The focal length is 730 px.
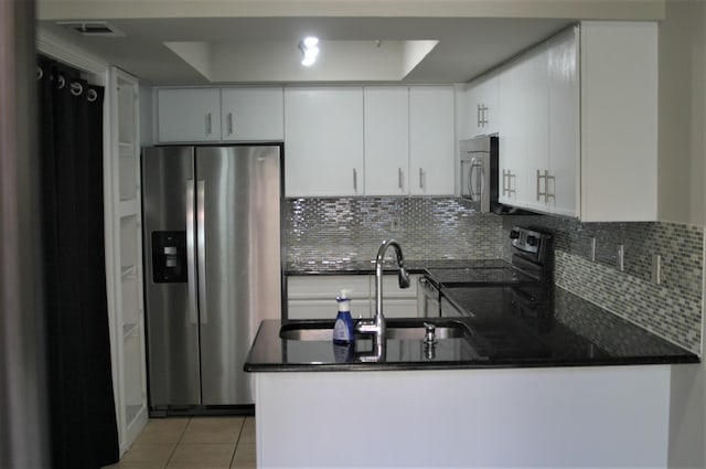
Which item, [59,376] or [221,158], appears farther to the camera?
[221,158]

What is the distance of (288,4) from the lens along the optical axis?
2.83 metres

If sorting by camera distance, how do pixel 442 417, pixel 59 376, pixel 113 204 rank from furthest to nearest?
pixel 113 204 → pixel 59 376 → pixel 442 417

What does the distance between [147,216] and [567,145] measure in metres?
2.86

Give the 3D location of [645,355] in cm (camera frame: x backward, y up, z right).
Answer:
(-270, -45, 109)

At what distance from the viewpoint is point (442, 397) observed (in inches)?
108

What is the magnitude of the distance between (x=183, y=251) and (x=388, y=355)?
242 cm

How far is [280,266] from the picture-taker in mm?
4871

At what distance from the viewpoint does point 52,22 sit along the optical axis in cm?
293

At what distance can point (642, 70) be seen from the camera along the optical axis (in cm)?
292

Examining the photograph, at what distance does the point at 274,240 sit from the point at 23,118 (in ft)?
14.7

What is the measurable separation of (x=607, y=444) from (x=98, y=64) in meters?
3.10

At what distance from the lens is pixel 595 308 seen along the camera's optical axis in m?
3.60

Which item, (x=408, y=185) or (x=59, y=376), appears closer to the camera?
(x=59, y=376)

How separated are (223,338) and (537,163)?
248cm

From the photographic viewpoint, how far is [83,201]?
11.9 ft

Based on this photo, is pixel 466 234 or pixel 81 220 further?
pixel 466 234

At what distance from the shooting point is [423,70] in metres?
4.46

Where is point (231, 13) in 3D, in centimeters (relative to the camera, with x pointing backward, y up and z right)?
(-283, 86, -48)

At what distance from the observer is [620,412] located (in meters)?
2.77

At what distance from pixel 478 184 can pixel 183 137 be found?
6.74 ft

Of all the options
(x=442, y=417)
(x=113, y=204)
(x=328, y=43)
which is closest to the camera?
(x=442, y=417)

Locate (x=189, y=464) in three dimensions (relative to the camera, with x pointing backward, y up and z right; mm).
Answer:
(-4160, -1314, -938)
